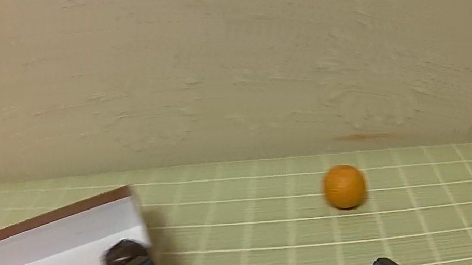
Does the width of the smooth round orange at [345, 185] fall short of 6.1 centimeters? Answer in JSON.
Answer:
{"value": true}
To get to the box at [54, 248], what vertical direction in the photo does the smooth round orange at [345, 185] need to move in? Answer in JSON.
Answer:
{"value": "down"}
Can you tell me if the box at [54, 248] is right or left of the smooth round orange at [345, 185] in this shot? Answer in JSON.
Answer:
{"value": "left"}
